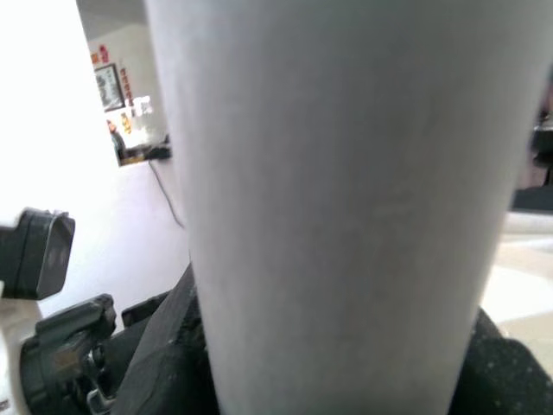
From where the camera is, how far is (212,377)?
0.07 m

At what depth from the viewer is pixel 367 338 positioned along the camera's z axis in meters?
0.06

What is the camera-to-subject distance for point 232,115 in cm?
4.7

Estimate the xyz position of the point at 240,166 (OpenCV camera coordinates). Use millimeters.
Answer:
(-5, -5, 49)

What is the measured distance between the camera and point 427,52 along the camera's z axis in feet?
0.14

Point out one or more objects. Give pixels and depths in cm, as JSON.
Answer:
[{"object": "leg", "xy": [345, 198], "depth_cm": 4.8}]

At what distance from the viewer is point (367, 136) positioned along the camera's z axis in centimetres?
4.4

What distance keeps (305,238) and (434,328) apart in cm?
2.8

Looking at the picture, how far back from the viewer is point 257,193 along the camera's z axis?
50 millimetres

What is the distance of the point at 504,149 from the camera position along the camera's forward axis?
0.157 feet

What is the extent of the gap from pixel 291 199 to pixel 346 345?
2.7 cm

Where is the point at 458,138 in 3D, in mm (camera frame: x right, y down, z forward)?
(24, -8, 45)

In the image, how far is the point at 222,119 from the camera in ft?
0.16

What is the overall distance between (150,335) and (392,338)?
45 millimetres

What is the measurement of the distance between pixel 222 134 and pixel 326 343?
0.04m
